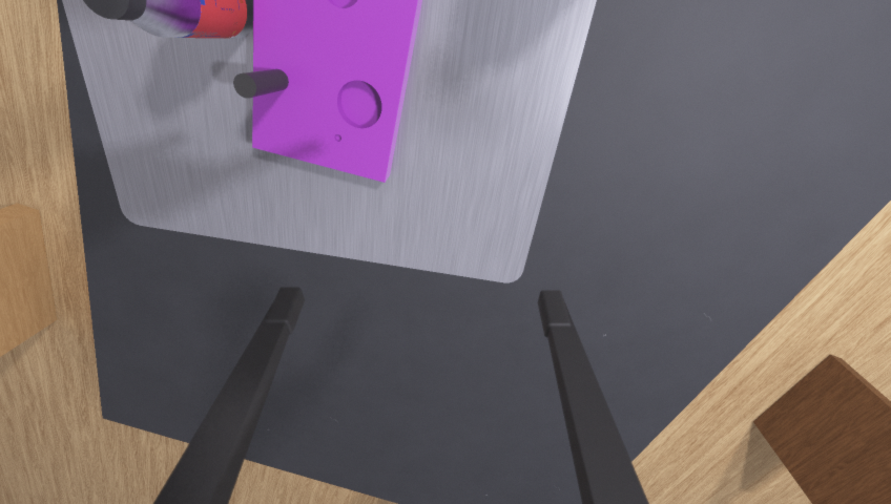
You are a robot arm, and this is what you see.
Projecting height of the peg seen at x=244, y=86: 0.054 meters
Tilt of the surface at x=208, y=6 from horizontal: 90 degrees
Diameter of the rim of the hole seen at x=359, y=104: 0.039 meters
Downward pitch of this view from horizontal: 62 degrees
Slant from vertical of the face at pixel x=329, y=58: 90 degrees
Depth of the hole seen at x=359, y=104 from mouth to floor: 0.011 meters
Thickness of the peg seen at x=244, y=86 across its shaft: 0.017 meters
